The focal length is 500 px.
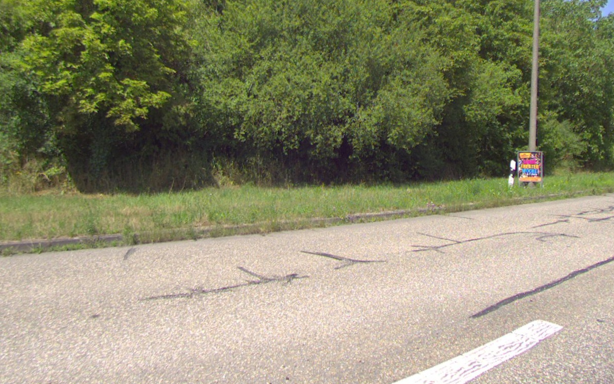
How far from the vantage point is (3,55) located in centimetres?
1197

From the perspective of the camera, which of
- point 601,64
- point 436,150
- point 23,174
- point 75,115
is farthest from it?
point 601,64

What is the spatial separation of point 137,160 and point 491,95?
12754 millimetres

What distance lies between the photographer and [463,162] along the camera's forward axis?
22.4 m

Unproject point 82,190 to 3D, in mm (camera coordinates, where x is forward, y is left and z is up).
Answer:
(12870, 5831, 43)

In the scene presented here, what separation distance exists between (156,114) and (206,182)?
2.36 m

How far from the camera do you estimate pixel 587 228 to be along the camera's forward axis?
9369mm

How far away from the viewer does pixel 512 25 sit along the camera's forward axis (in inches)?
860

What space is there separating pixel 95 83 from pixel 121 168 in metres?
3.65

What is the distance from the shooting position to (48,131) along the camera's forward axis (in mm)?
13011

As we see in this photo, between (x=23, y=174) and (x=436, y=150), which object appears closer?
(x=23, y=174)

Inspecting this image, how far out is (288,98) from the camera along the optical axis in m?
13.4

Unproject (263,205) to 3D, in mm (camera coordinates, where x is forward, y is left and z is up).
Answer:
(9743, 846, -252)

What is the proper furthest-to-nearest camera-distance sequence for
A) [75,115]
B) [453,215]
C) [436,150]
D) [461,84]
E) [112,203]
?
1. [436,150]
2. [461,84]
3. [75,115]
4. [453,215]
5. [112,203]

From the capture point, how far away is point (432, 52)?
15.7 meters

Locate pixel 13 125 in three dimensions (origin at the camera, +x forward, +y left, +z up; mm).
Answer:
(12500, 7537, 1625)

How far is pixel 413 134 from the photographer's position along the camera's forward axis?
1513 centimetres

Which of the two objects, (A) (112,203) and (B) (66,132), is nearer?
(A) (112,203)

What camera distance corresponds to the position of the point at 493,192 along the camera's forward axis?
13.5 m

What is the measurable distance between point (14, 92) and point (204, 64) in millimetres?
5661

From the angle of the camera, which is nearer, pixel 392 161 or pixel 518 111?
pixel 392 161

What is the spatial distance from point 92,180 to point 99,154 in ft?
2.24

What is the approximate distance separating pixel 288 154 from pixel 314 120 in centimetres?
322
